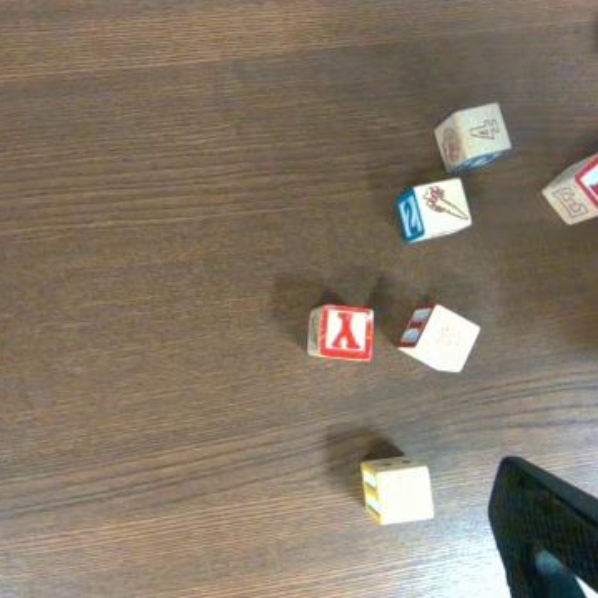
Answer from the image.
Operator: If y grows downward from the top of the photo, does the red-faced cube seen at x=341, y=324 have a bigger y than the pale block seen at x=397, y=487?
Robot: no
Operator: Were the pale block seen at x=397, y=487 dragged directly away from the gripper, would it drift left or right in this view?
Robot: right
